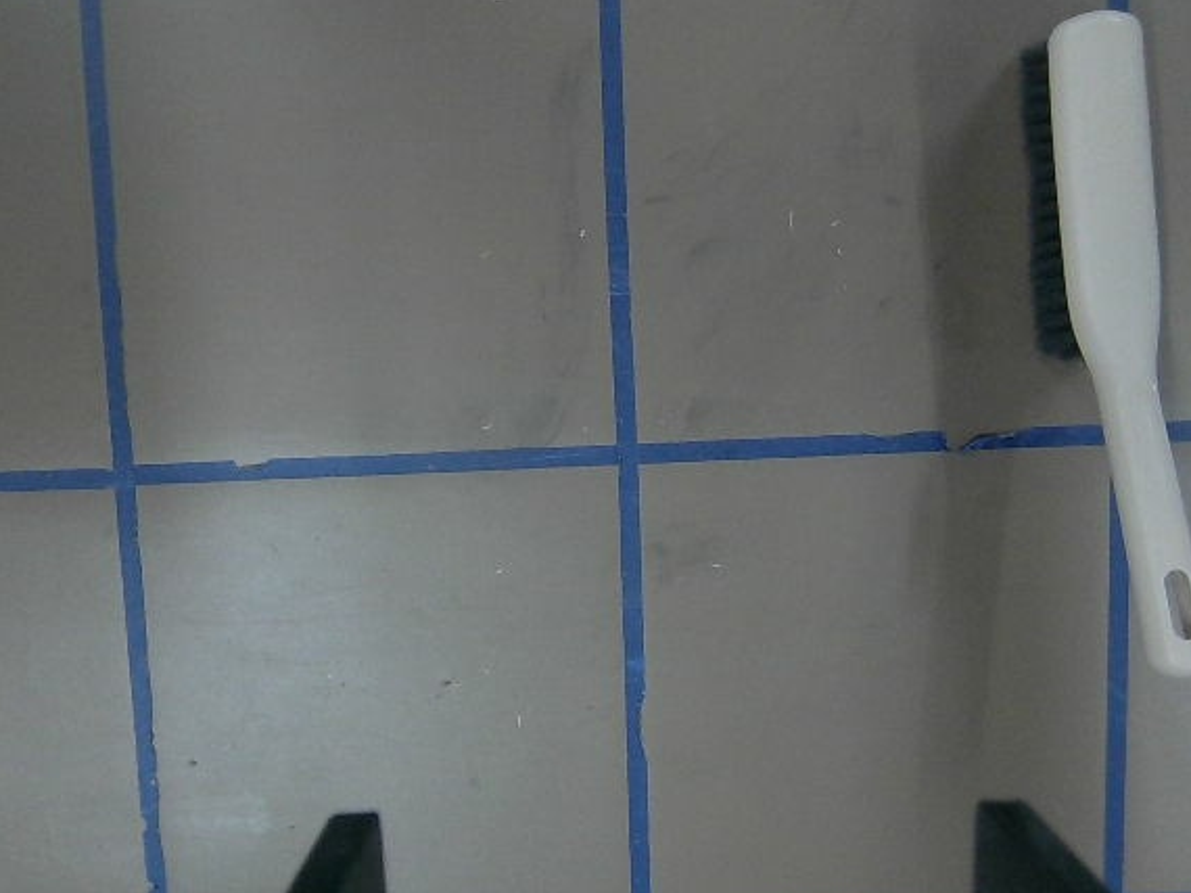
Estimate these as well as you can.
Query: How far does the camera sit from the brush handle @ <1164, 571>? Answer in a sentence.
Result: It's roughly 15.5 in from the lens.
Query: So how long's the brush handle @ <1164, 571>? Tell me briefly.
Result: Best guess, 4.9 in.
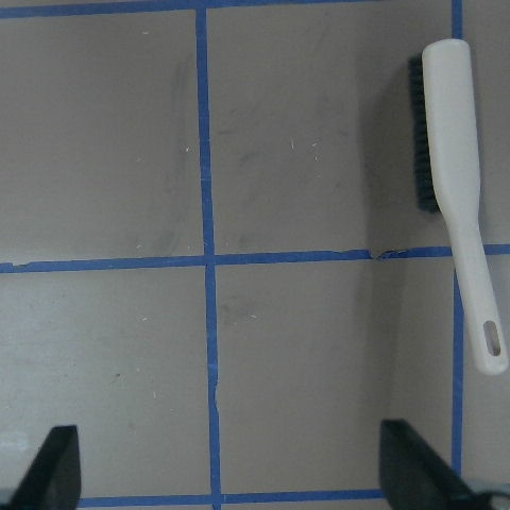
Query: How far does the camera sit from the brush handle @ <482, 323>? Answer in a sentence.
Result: It's roughly 15.5 in from the lens.
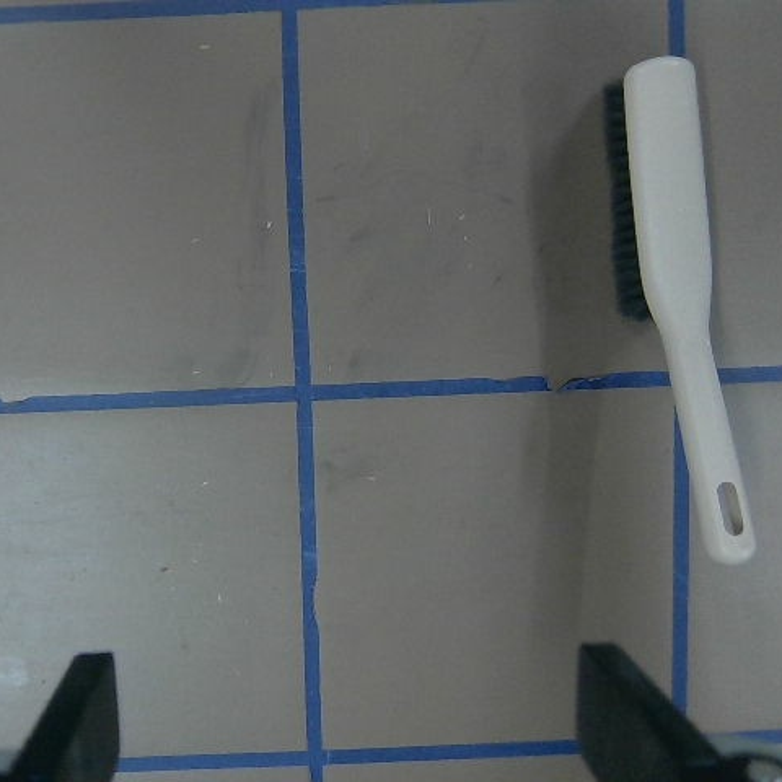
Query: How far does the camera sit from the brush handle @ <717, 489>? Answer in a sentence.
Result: It's roughly 15.8 in from the lens.
